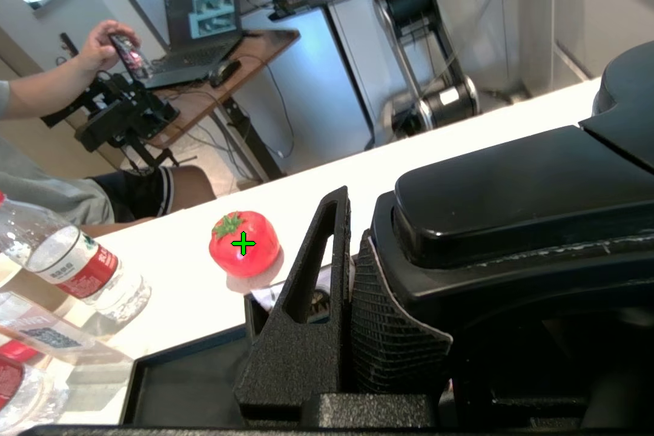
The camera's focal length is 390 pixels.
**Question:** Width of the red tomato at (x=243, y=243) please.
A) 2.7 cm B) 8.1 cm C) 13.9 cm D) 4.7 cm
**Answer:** B

